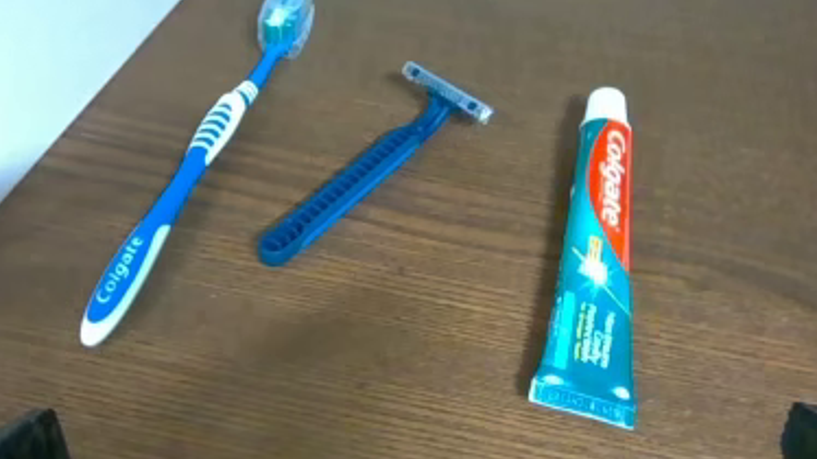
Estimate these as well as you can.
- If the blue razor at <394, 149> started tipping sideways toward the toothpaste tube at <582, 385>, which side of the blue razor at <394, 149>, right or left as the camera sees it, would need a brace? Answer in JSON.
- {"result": "right"}
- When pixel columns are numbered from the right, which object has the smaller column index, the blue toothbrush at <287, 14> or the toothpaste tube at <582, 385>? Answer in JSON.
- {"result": "the toothpaste tube"}
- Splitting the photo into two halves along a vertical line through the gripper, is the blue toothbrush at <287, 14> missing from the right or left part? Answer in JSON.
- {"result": "right"}
